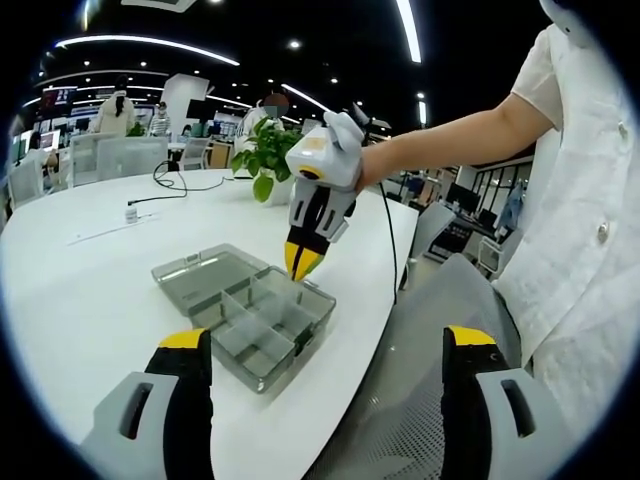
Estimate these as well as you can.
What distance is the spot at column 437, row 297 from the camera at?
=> 28.2 centimeters.
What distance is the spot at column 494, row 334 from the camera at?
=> 14.7 centimeters.
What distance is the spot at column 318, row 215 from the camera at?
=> 27.0 centimeters.
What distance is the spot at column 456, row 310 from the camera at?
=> 22.6 centimeters.
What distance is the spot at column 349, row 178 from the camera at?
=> 22.1 centimeters.
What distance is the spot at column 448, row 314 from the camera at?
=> 23.4 centimeters.
